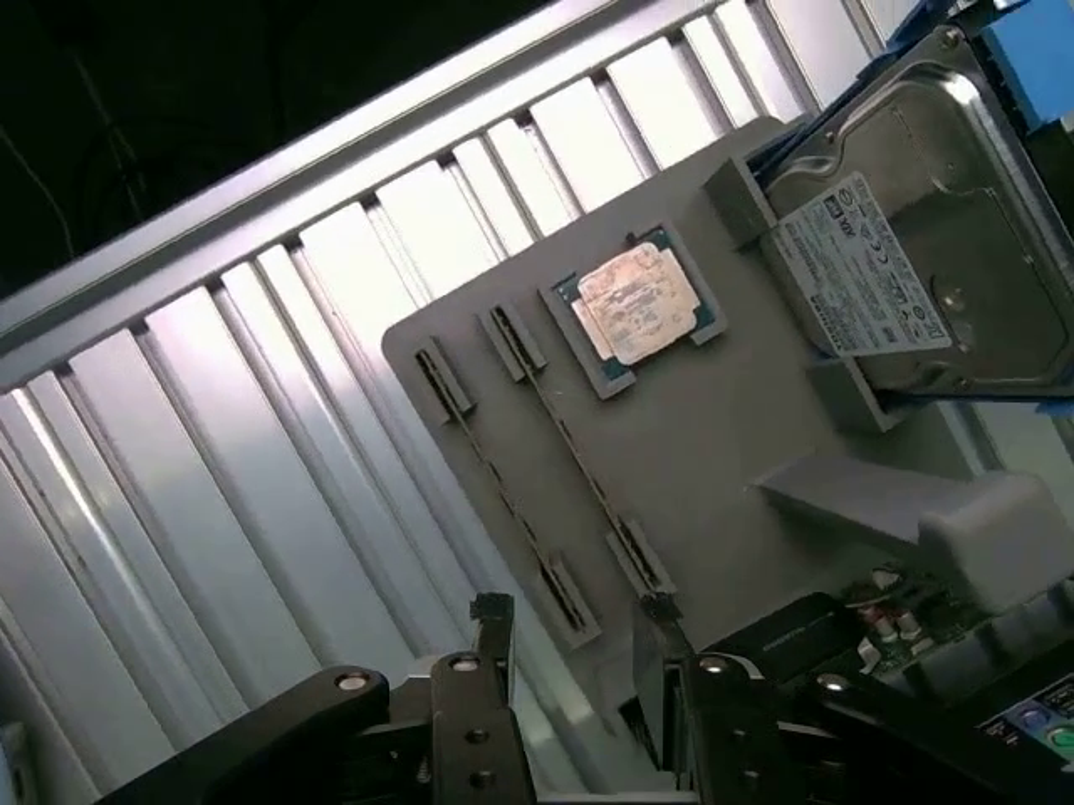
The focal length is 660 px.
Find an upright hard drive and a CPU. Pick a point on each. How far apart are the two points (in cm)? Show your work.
Upright hard drive: at (907, 270), depth ≈ 20.4 cm
CPU: at (636, 309), depth ≈ 28.2 cm
Gap across the image ≈ 7.2 cm
Depth gap = 28.2 - 20.4 = 7.8 cm
Total distance = sqrt(gap across the image^2 + depth gap^2) = sqrt(7.2^2 + 7.8^2) = 10.6 cm
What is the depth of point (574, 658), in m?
0.300
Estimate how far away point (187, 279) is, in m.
0.299
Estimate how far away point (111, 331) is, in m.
0.300
